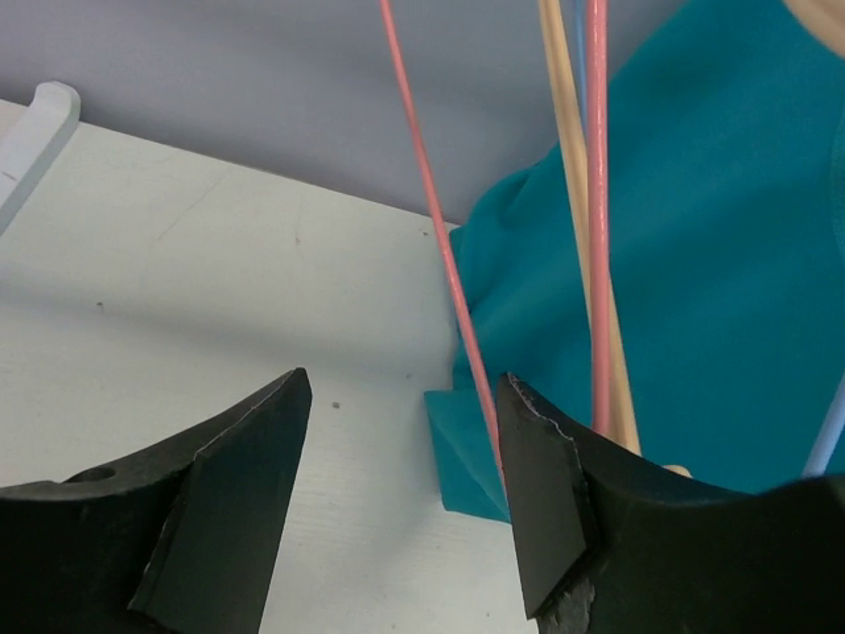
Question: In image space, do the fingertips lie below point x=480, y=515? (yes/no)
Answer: No.

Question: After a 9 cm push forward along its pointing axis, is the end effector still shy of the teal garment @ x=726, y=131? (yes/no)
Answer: Yes.

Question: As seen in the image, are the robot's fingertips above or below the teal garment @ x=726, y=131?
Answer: Below.

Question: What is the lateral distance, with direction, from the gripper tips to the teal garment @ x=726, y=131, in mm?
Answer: Right 166 mm.

